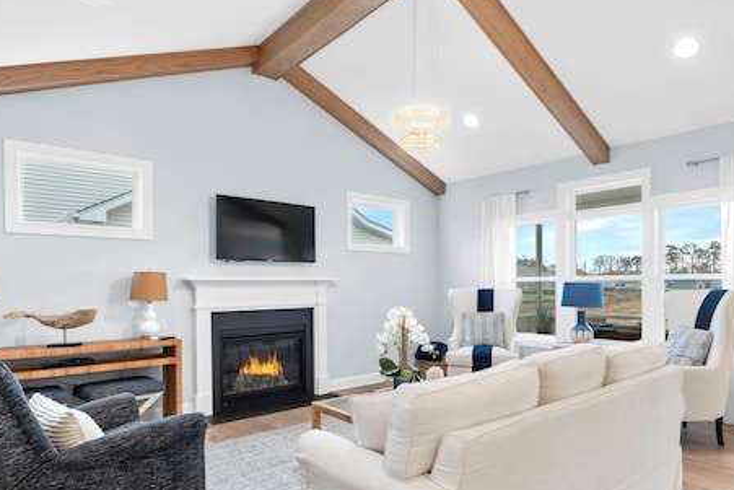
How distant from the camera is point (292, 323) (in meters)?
5.42

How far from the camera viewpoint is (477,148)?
584 cm

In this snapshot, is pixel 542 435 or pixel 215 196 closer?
pixel 542 435

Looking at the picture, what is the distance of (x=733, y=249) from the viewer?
4.06 meters

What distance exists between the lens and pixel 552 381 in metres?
2.01

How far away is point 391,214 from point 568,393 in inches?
183

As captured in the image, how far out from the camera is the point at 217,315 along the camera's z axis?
4.95m

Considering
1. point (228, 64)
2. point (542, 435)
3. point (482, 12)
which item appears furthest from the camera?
point (228, 64)

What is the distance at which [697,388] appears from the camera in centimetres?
348

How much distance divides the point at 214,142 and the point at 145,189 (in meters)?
0.79

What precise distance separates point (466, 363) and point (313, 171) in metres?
2.65

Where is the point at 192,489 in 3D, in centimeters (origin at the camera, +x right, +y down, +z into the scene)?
(-83, 117, 247)

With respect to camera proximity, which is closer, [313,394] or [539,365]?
[539,365]

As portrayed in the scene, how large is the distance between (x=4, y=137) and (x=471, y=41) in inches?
145

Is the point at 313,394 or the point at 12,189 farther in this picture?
the point at 313,394

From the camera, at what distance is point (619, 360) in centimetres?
234

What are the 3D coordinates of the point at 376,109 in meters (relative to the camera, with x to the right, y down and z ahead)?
(0.13, -1.47, 5.68)

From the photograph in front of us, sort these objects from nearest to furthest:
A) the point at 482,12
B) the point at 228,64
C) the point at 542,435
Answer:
the point at 542,435
the point at 482,12
the point at 228,64

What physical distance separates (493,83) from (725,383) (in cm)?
319

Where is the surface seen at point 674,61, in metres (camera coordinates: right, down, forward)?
(2.41, -1.44, 3.84)

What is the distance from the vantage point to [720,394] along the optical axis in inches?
137

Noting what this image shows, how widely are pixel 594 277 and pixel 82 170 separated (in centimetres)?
491

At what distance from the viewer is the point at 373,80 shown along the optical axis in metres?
5.23
